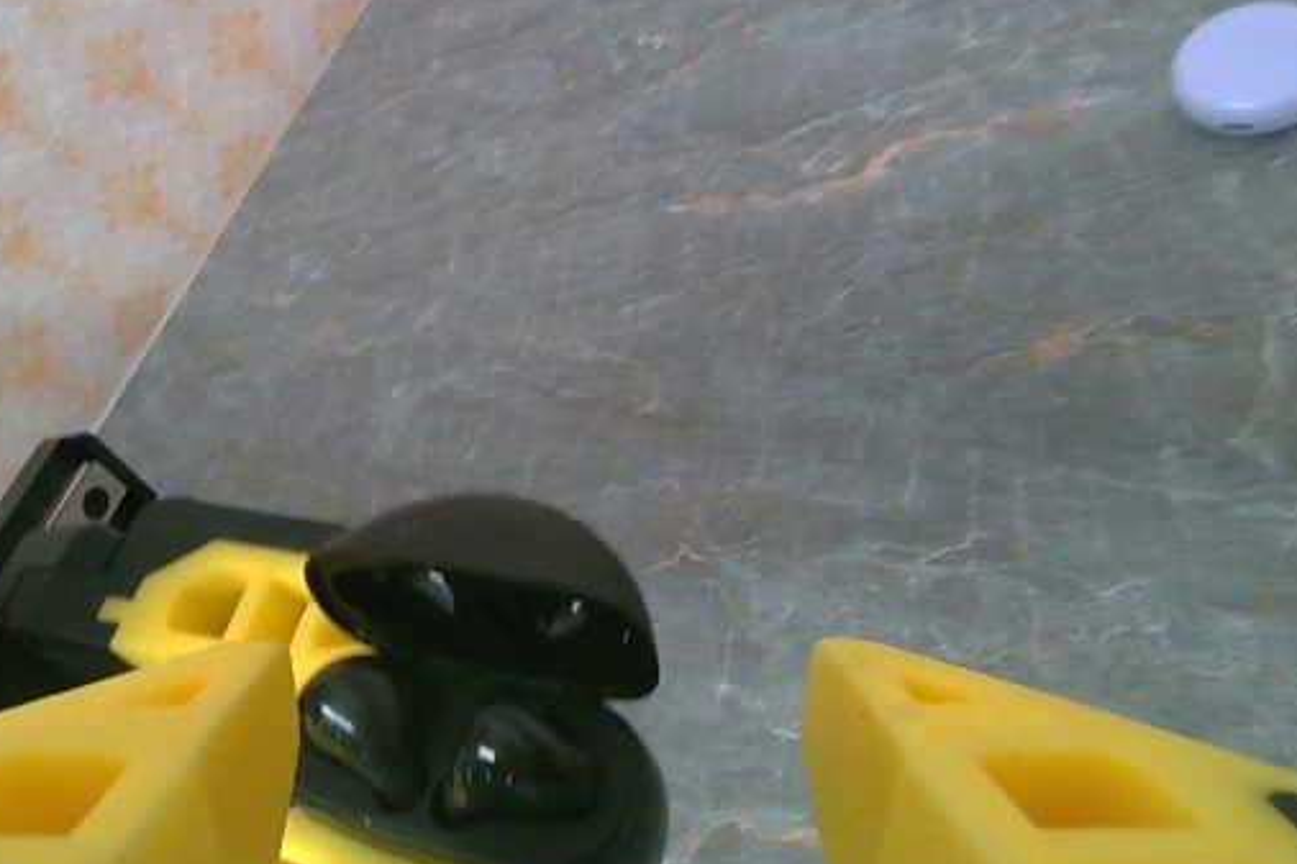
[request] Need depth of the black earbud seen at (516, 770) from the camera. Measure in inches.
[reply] 4.4
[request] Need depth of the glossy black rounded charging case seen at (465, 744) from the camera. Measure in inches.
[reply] 4.5
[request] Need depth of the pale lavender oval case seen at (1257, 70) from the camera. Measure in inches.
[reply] 13.1
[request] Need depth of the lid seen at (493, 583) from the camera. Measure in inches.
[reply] 4.6
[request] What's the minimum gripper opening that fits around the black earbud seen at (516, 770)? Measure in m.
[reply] 0.016
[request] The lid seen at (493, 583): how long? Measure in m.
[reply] 0.041
